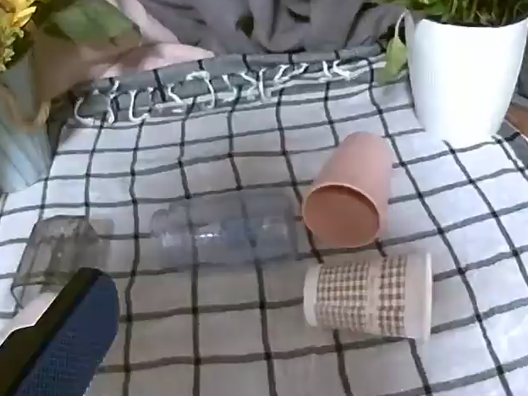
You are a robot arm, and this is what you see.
Which way does the houndstooth paper cup at (364, 295) travel if it's shoved inward, toward the photo's middle, right or left?
Answer: Left.
To push the houndstooth paper cup at (364, 295) out of the shot without it ever being centred, should the camera turn left or right?
Answer: Left.
Would cropping away the right half of this picture keep the pink cup at (345, 204) in view?
Answer: No.
If someone looks at a mirrored copy of this photo, which side, left or right, should they search for the pink cup at (345, 204)?
Answer: Left.
